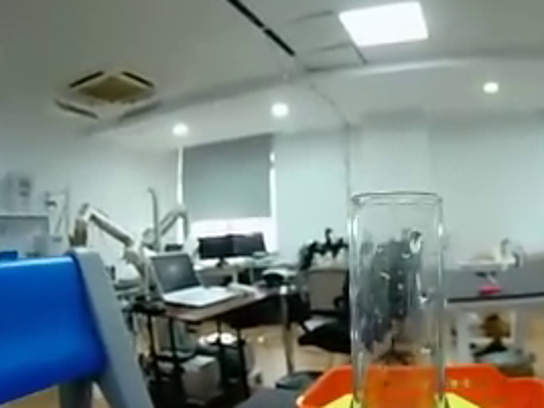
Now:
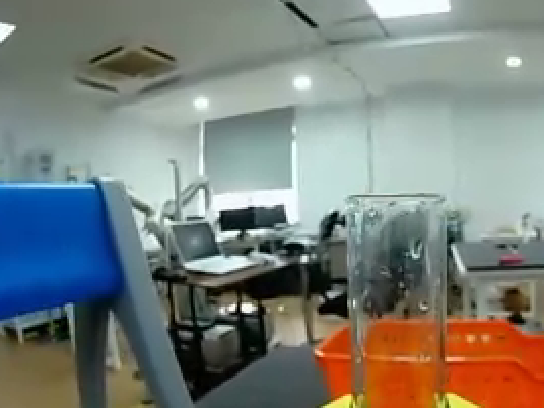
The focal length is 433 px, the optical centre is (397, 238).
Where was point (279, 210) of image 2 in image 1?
[257, 238]
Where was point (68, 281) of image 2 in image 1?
[51, 362]
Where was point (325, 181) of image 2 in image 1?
[304, 209]
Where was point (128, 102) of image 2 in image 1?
[108, 128]
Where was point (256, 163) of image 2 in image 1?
[235, 190]
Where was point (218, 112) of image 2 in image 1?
[196, 139]
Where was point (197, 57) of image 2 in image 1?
[176, 84]
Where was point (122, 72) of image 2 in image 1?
[102, 97]
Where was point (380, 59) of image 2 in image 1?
[357, 86]
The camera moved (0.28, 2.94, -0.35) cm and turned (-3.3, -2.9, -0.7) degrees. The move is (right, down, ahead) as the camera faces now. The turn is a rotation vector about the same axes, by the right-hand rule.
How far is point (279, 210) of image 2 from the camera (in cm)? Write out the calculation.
Same point in image 1: (257, 238)
Lens distortion: small
Corrected for the turn = (257, 238) rotated by (3.3, 2.9, 0.7) degrees = (281, 212)
Disparity in x = 281 - 279 = 2 px, too small to triangulate
Estimated depth ~ 553.1 cm
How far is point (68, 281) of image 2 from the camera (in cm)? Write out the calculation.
Same point in image 1: (51, 362)
Lens distortion: too large to triangulate
Estimated depth ~ 17.7 cm
